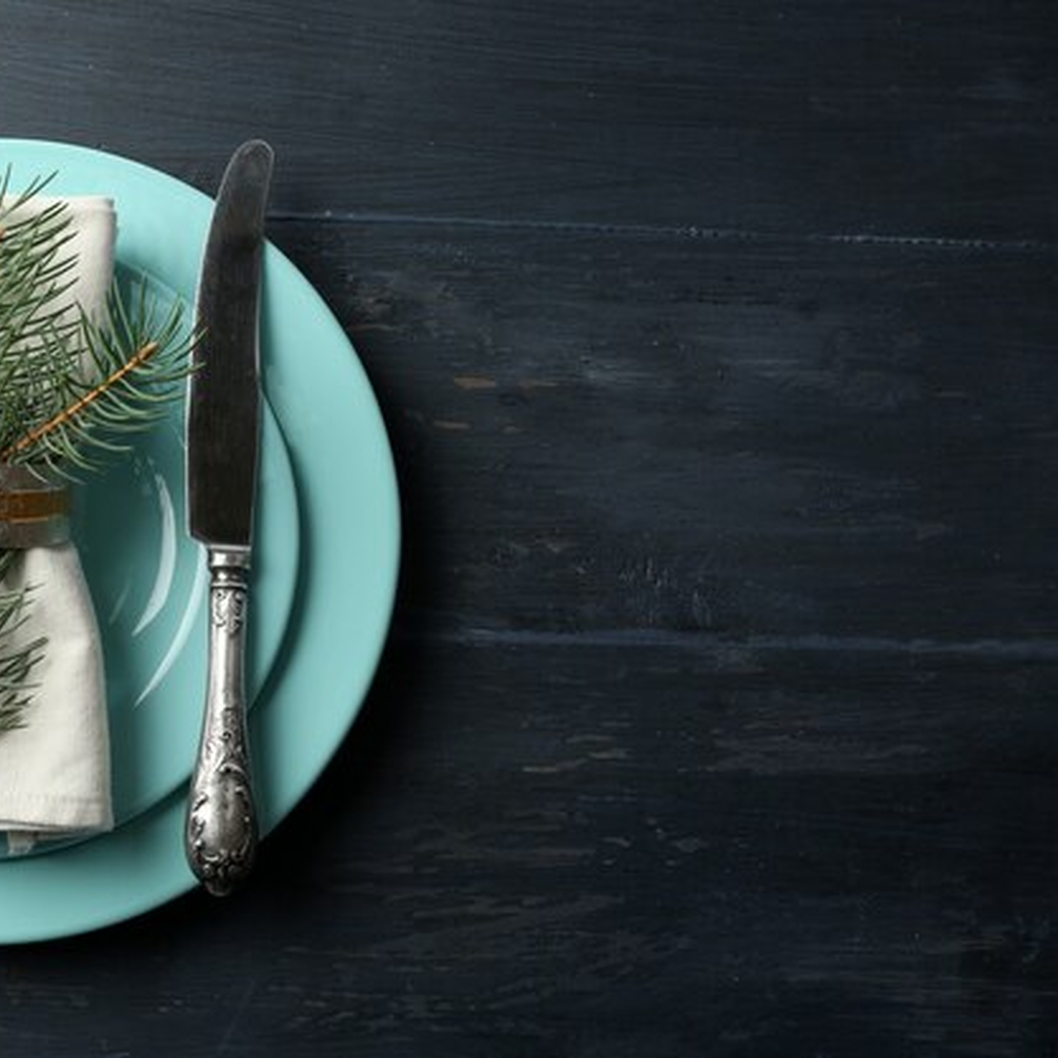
[request] How much distance separates the camera from the folded napkin near <57, 612>? Round it. Reply in plain English.
[reply] About 80 centimetres from the camera.
[request] Tell me how far into the scene the silver knife sits, measured from the camera. Round it. Reply in plain English.
[reply] Estimated at 83 centimetres.
[request] distance the mint green dinner plate near <130, 544> and the spot at pixel <41, 293>
Round it. Reply in plain English.
[reply] 9 centimetres
[request] What's the distance from my viewpoint to the spot at pixel <770, 539>? Round it. Reply in plain English.
[reply] Estimated at 90 centimetres.
